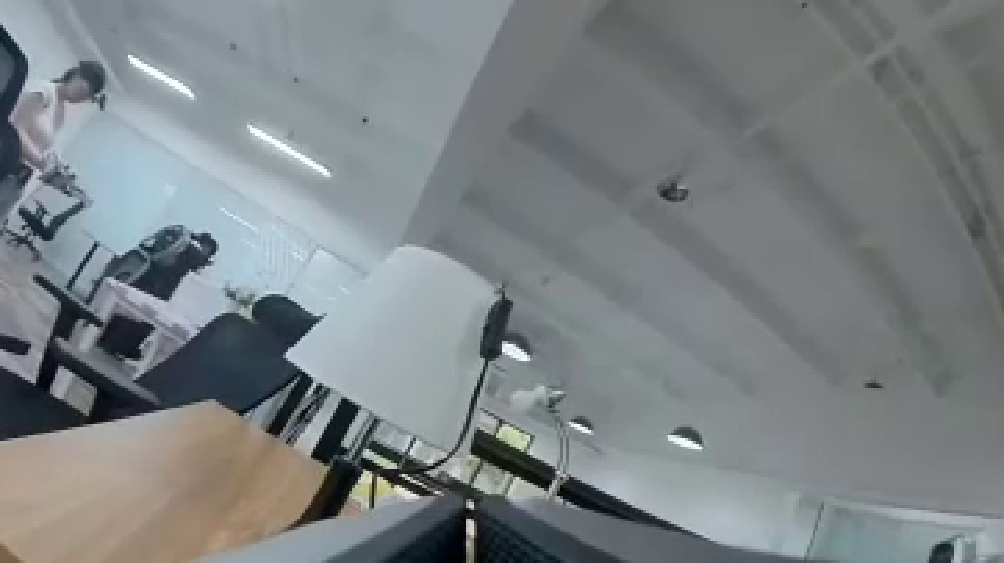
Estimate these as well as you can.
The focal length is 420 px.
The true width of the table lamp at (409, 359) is 16.1 cm.
